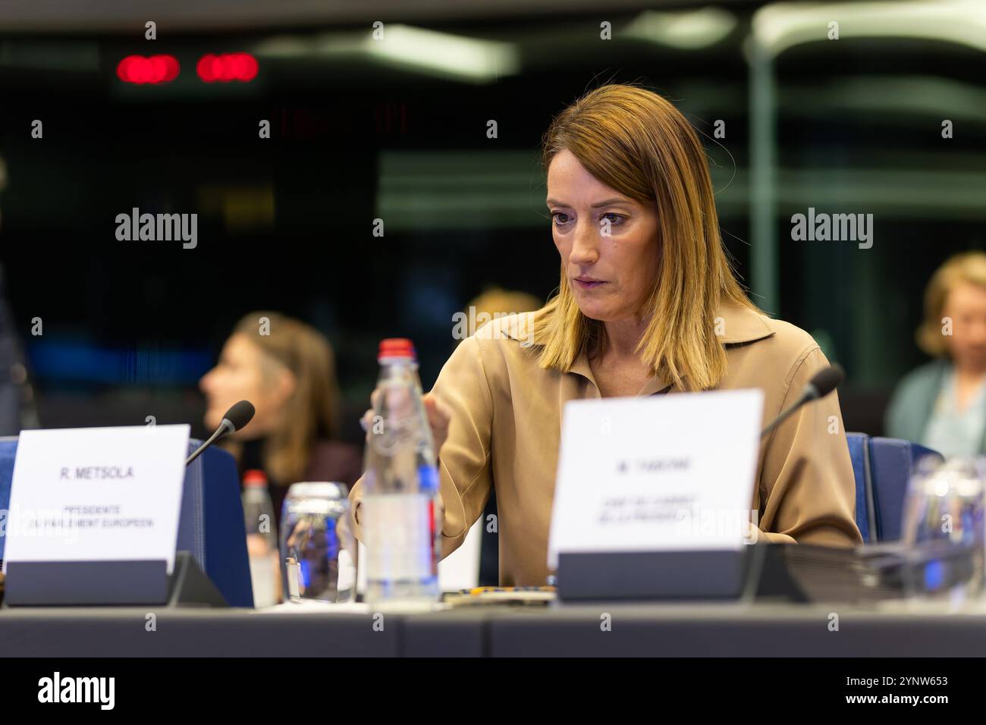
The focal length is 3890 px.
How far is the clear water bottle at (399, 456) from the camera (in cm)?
304.5
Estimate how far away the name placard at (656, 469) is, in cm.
286.8
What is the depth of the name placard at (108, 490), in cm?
298.8
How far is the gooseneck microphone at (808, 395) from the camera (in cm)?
307.2
